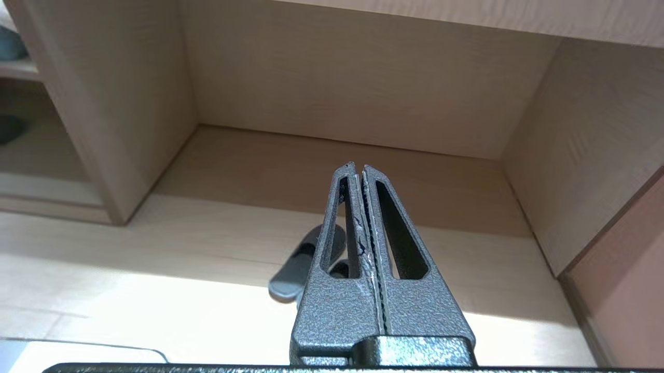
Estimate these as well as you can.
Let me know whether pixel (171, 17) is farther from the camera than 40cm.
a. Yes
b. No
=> a
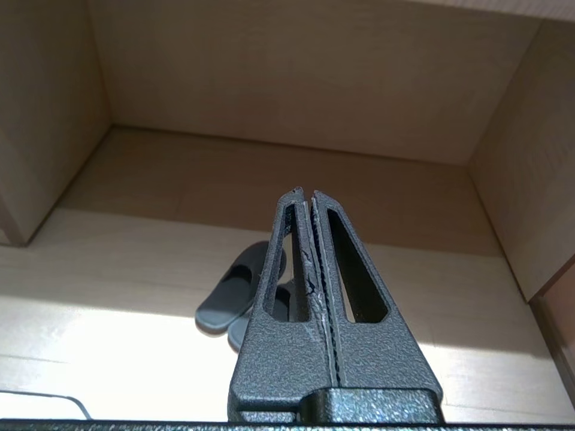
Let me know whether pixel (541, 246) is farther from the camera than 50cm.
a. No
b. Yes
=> b
